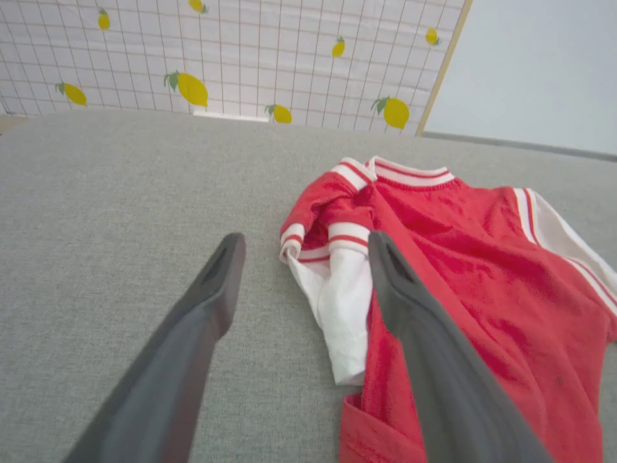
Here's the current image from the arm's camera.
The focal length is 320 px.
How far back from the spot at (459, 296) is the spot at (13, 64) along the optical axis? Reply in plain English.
Approximately 21.4 inches.
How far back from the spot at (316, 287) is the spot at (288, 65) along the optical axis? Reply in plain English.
Approximately 24.1 inches.
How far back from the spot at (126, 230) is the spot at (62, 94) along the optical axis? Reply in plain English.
Approximately 23.1 inches.
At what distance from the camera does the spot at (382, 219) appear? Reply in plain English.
I'd say 8.4 inches.
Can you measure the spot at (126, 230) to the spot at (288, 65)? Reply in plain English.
The distance is about 28.7 inches.
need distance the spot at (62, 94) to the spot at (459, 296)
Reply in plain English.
~43.1 inches
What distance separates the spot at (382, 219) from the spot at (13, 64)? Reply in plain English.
I'd say 43.2 inches.
